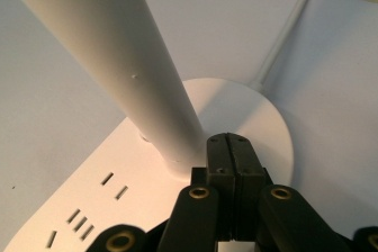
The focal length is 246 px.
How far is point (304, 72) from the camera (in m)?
0.167
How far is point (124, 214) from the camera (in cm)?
11.7
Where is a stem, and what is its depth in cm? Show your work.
Pixel: (126, 73)
Endpoints: (106, 88), (161, 39)
Span in pixels = sqrt((161 - 106)^2 + (88 - 39)^2) = 74 px
Real span ≈ 2.0 cm
Distance from the camera = focal length * real span / span in pixels = 246 * 2.0 / 74 = 6.6 cm
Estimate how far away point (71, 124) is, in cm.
19.7
